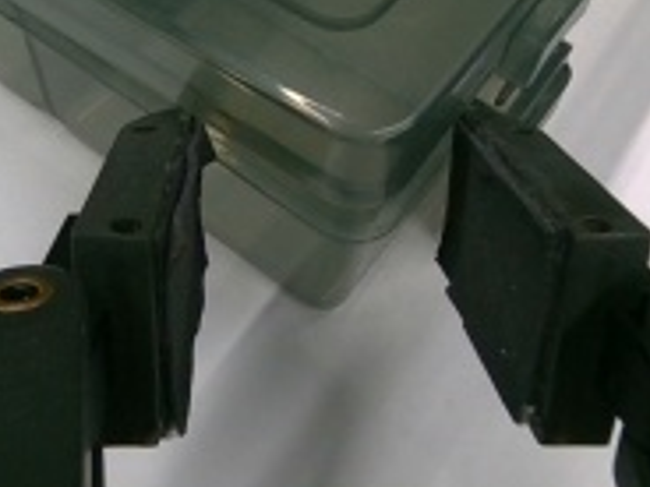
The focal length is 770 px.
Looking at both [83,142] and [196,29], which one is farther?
[83,142]

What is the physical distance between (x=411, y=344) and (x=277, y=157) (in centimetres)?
5.1

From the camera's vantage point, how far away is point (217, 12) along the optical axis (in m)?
0.091

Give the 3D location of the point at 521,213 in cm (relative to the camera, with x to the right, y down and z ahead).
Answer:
(2.0, -0.3, 8.0)

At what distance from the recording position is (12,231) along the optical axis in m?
0.130

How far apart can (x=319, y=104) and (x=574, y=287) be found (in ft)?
0.107

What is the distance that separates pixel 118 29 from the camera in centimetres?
9.3

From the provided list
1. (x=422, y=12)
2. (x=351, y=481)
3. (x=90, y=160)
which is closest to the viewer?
(x=422, y=12)

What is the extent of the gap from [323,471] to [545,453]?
34 millimetres

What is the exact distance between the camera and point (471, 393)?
126 mm

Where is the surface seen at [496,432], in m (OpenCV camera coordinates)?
(0.026, 0.029, 0.123)

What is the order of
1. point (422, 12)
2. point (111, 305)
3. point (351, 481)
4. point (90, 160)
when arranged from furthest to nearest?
point (90, 160)
point (351, 481)
point (422, 12)
point (111, 305)

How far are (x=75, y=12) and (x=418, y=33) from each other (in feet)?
0.145

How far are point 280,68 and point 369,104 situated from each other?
1.1 centimetres

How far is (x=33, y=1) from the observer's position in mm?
100

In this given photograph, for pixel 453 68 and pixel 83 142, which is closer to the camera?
pixel 453 68

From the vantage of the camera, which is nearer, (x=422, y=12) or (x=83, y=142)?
(x=422, y=12)

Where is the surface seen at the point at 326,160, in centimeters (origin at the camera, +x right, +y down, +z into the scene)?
(0.0, -1.0, 8.6)

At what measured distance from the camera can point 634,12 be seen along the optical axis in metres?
0.172

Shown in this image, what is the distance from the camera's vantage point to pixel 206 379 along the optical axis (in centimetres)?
12.2

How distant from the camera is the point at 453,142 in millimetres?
95

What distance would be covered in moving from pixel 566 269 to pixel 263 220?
0.152 ft

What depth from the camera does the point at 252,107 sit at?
3.43 inches
